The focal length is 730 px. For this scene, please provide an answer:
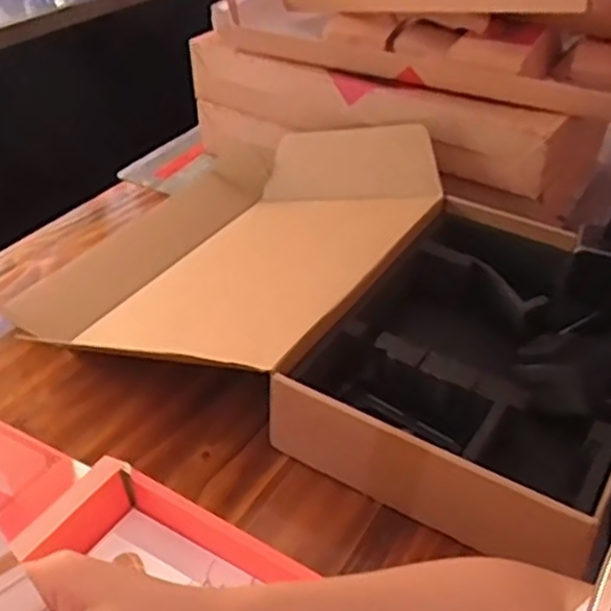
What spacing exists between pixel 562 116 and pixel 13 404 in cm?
66.7

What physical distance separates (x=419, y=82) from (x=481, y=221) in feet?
0.705

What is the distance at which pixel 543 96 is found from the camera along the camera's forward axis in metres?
0.843

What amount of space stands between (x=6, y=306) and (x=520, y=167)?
57.3cm

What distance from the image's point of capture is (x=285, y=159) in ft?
3.060

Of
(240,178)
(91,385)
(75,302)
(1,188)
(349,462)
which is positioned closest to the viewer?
(349,462)

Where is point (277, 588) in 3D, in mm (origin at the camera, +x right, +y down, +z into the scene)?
(-14, 142, 353)

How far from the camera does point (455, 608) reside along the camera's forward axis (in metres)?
0.373

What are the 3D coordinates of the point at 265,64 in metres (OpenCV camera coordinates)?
(-0.051, -0.309, 0.984)

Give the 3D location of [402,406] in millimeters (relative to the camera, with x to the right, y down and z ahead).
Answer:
(84, 87, 620)

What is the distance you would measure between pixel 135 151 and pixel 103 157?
0.283 ft

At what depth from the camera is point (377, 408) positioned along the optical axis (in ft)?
2.079

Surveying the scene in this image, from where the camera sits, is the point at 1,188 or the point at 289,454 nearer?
the point at 289,454

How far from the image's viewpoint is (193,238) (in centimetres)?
88.4

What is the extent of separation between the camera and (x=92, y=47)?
1.897m

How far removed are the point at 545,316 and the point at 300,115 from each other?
17.75 inches

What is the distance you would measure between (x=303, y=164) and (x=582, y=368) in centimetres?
46.9

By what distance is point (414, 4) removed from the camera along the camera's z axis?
0.948m

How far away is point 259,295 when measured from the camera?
72.4 cm

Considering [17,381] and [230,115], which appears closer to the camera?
[17,381]

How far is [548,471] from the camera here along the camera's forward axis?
607 millimetres

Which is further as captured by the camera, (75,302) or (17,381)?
(75,302)

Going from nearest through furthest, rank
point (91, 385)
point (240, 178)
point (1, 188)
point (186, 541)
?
point (186, 541) < point (91, 385) < point (240, 178) < point (1, 188)
